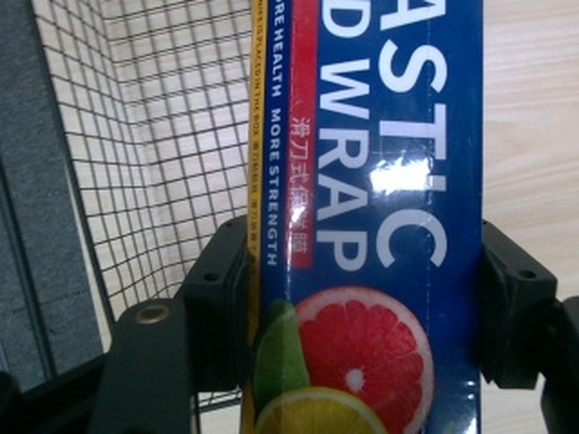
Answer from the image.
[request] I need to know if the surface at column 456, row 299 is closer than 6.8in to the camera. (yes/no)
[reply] Yes.
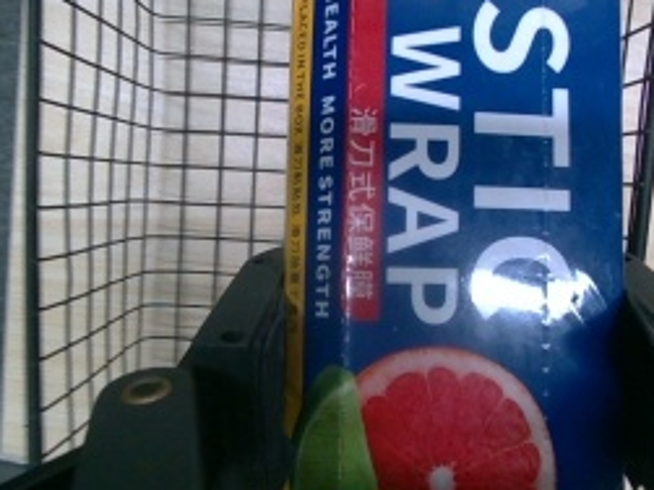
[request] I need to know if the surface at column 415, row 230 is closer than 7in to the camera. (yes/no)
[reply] Yes.
